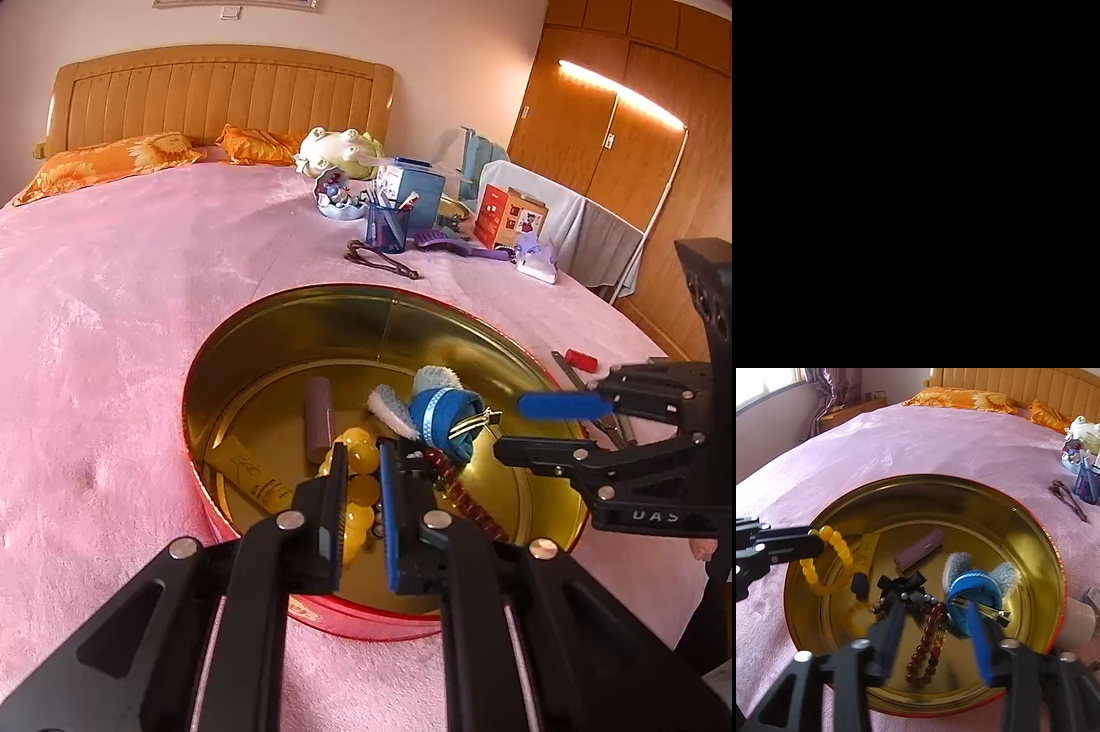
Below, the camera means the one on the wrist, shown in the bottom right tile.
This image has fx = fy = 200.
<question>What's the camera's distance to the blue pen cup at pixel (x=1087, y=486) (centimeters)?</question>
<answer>Maybe 36.9 centimeters.</answer>
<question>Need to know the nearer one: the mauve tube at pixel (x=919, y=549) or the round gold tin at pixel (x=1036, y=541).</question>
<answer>The round gold tin, I think.</answer>
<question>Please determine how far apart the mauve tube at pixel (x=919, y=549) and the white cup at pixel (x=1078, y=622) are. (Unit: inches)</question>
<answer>approx 8.3 inches</answer>
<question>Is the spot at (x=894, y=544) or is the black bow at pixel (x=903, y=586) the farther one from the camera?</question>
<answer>The spot at (x=894, y=544) is more distant.</answer>
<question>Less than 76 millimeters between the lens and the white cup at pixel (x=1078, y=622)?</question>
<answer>No</answer>
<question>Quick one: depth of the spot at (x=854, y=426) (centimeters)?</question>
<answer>Approximately 81.4 centimeters.</answer>
